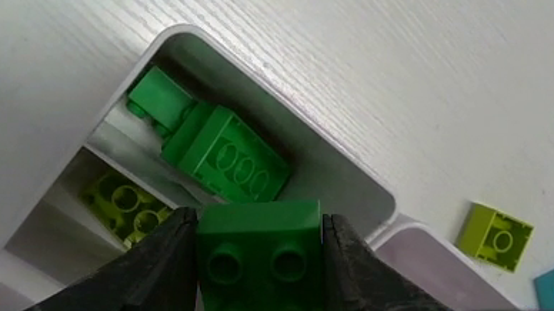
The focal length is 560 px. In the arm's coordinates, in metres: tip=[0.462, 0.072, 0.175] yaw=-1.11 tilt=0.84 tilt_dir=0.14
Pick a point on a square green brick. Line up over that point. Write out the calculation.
Square green brick: at (259, 250)
Going straight down, the gripper lands at: (261, 225)
Gap right in the picture ≈ -0.006 m
Gap up in the picture ≈ -0.003 m
Picture right, in the arm's axes = (cos(yaw), sin(yaw)) = (cos(-1.11), sin(-1.11)) = (0.445, -0.896)
Picture up, in the arm's axes = (-sin(yaw), cos(yaw)) = (0.896, 0.445)
Move = gap right × picture right + gap up × picture up = -0.006 × (0.445, -0.896) + (-0.003) × (0.896, 0.445) = (-0.005, 0.004) m
New position = tip + move = (0.462, 0.072) + (-0.005, 0.004) = (0.457, 0.076) m
Distance to move = √((-0.005)² + 0.004²) = 0.006 m
Lined up already (within 0.02 m)? 0.006 < 0.02, so yes
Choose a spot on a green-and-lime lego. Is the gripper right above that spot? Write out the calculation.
Green-and-lime lego: at (119, 203)
Going straight down, the gripper lands at: (261, 225)
Gap right in the picture ≈ -0.031 m
Gap up in the picture ≈ -0.016 m (measured parallel to the ground, though from here the point appears above the landing spot)
Picture right, in the arm's axes = (cos(yaw), sin(yaw)) = (cos(-1.11), sin(-1.11)) = (0.445, -0.896)
Picture up, in the arm's axes = (-sin(yaw), cos(yaw)) = (0.896, 0.445)
Move = gap right × picture right + gap up × picture up = -0.031 × (0.445, -0.896) + (-0.016) × (0.896, 0.445) = (-0.028, 0.021) m
New position = tip + move = (0.462, 0.072) + (-0.028, 0.021) = (0.434, 0.093) m
Distance to move = √((-0.028)² + 0.021²) = 0.035 m
Lined up (within 0.02 m)? 0.035 ≥ 0.02, so no
